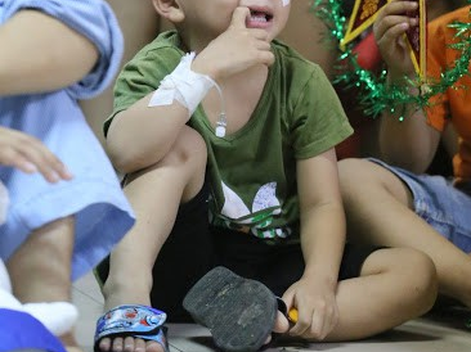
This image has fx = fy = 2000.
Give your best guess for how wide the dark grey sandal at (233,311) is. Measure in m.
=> 0.069
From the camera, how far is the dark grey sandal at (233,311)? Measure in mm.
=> 1924
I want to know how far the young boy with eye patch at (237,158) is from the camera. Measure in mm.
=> 2075
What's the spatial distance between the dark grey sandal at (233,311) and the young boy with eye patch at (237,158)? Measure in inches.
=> 7.9
